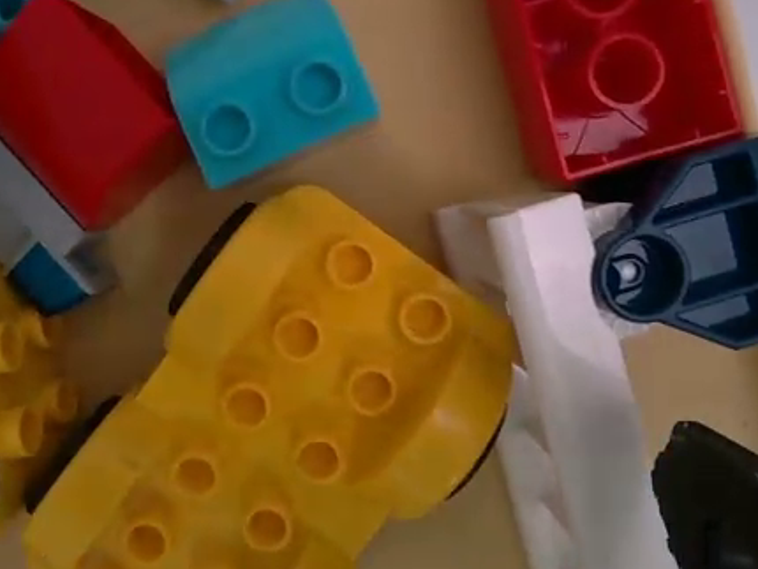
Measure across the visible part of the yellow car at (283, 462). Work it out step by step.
Actual size ~ 5.1 cm
Edges: (153, 370), (377, 529)
Size in pixels = sqrt((377 - 153)**2 + (529 - 370)**2) = 275 px
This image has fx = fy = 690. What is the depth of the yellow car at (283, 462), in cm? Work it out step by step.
Distance from the camera = focal length * actual size / size in pixels = 690 * 5.1 / 275 = 12.8 cm
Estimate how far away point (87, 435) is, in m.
0.13
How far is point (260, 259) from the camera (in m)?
0.12
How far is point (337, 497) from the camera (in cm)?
12.7
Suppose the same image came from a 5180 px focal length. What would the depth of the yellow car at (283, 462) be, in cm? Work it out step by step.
Distance from the camera = focal length * actual size / size in pixels = 5180 * 5.1 / 275 = 96.1 cm
